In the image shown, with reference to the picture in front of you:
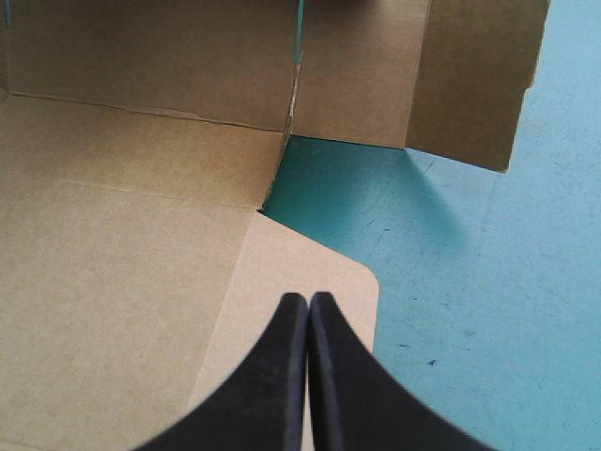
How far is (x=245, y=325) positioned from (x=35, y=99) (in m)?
0.31

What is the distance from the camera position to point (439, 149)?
1.200 feet

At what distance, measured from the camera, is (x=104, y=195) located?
360 mm

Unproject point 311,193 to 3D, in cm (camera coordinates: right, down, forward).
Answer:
(0.9, -0.8, 36.7)

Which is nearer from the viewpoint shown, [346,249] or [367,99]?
[346,249]

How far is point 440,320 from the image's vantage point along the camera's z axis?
29.9 centimetres

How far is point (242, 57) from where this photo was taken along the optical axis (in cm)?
38.3

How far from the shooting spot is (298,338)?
0.310ft

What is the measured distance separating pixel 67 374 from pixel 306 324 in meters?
0.23

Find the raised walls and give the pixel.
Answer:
(470, 76)

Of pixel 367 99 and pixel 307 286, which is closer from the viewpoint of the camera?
pixel 307 286

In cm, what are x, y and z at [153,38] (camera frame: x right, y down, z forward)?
(-12.0, -13.7, 38.6)

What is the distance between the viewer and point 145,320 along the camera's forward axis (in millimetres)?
294

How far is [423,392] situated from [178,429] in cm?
23.8

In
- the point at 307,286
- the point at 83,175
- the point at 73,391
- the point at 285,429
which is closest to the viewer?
the point at 285,429

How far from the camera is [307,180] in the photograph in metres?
0.38

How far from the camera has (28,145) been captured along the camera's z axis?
0.39 metres

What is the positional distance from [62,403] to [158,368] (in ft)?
0.17
